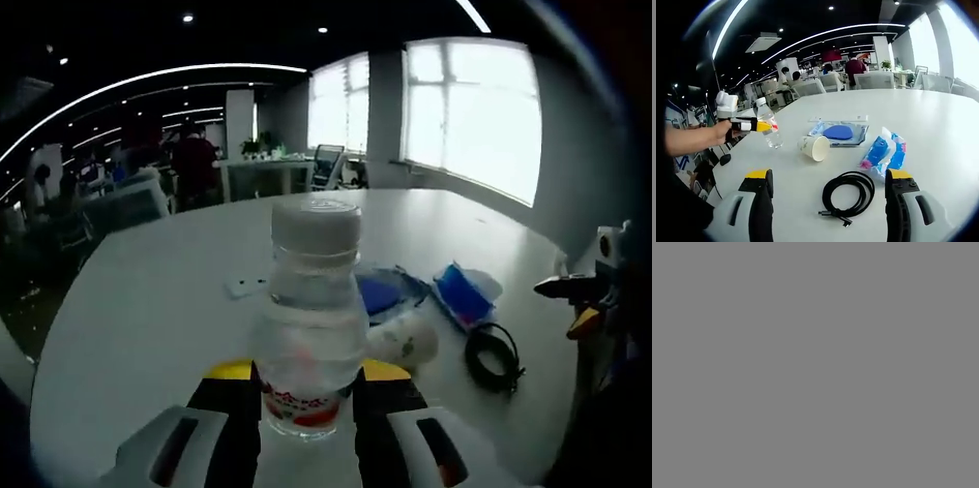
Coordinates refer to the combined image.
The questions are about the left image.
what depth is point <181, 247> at 19.2 inches or so.
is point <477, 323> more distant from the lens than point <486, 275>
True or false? False
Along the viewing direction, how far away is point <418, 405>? 2.4 inches.
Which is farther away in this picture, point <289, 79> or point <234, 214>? Point <289, 79> is further.
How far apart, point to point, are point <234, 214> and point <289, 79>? I'd say 207.0 inches.
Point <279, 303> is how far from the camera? Roughly 3.1 inches from the viewpoint.
